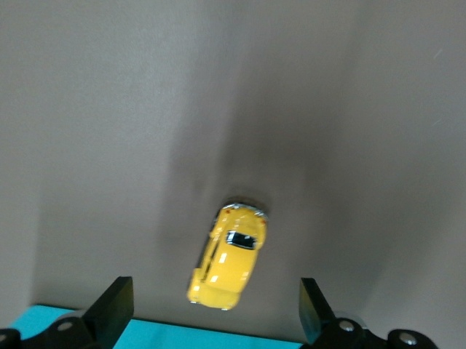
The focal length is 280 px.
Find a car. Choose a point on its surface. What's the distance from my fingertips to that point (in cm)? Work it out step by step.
Where the fingertips would meet: pixel (217, 284), depth ≈ 16.4 cm
Car: pixel (229, 257), depth ≈ 22.9 cm
Forward = object depth - fingertip depth = 22.9 - 16.4 = 6.5 cm
Right of the fingertips ≈ 0.6 cm
Down from the fingertips ≈ 0.3 cm
Total distance = sqrt(forward^2 + right^2 + down^2) = sqrt(6.5^2 + 0.6^2 + 0.3^2) = 6.5 cm
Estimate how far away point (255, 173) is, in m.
0.245
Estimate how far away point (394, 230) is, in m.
0.274
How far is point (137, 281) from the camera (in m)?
0.267
